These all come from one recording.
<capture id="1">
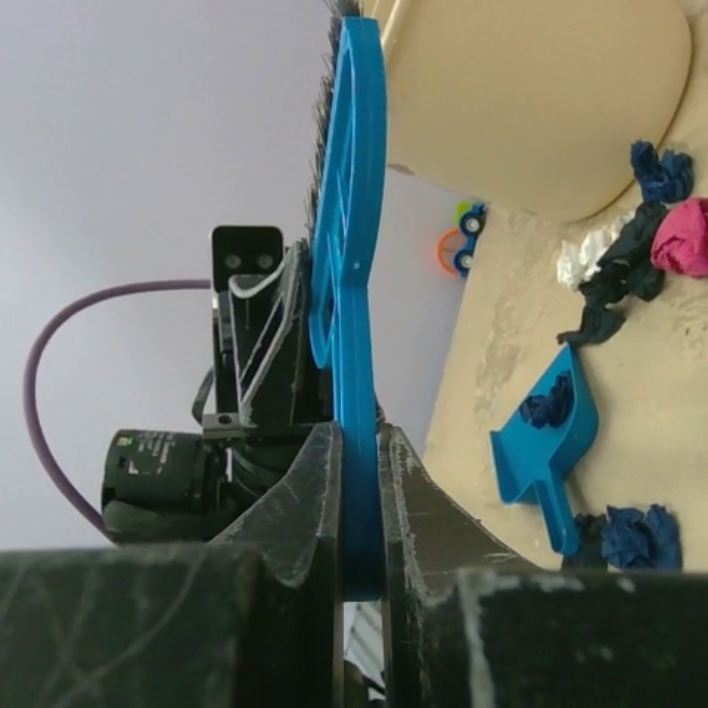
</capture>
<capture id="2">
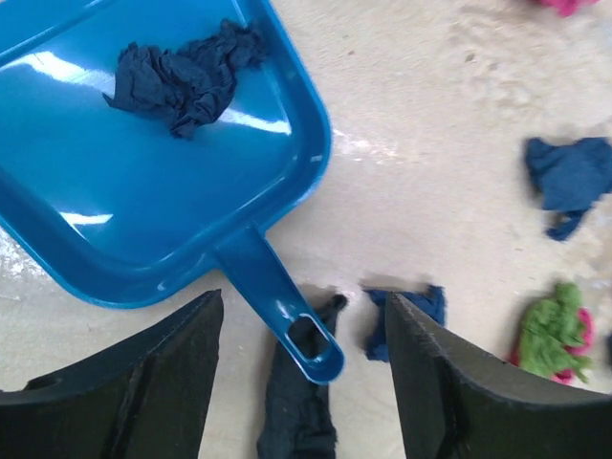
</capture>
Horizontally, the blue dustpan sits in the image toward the left.
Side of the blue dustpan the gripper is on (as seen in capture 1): left
